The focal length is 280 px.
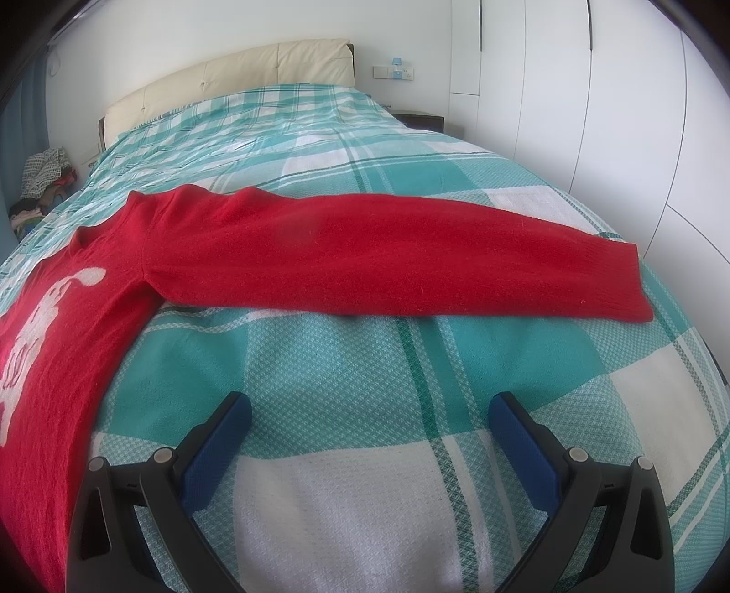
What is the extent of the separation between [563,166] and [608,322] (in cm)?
103.4

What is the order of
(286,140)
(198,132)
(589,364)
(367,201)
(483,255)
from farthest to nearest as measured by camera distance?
(198,132), (286,140), (367,201), (483,255), (589,364)

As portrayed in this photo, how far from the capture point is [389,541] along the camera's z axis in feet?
0.216

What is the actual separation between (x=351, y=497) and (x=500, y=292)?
0.370 feet

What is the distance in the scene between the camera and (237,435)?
3.46 inches

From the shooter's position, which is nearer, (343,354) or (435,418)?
(435,418)

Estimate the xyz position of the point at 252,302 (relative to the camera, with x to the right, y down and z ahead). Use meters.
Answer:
(-0.061, -0.006, 0.140)

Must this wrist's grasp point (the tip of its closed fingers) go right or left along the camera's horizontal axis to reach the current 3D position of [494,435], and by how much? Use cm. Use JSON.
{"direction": "right", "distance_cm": 4.7}

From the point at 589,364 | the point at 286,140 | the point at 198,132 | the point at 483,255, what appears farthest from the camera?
the point at 198,132

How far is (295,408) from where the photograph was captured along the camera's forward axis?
4.11 inches

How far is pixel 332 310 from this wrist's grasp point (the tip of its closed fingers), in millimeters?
42

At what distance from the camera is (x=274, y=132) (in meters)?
0.670

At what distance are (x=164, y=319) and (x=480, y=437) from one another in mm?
177

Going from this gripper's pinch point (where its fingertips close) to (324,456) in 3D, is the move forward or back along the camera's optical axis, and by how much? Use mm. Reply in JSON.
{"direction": "back", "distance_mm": 39}

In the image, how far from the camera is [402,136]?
0.353 meters

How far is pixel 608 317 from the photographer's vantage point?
0.387ft

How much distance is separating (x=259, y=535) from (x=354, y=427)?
54 mm

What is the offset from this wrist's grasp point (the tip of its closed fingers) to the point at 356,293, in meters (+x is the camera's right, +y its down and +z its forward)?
(-0.007, -0.046, 0.005)

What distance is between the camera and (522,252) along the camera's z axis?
149 millimetres

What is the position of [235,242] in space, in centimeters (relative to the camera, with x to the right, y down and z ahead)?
(-8.8, -4.7, 16.9)

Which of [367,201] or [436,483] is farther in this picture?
[367,201]

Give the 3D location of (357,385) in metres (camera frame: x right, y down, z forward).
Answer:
(-0.004, 0.029, 0.111)

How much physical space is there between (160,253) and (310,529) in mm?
207

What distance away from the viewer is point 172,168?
0.543m

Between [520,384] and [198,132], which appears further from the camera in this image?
[198,132]

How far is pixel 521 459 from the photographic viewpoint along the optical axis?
72 millimetres

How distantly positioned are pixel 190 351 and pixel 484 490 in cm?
14.5
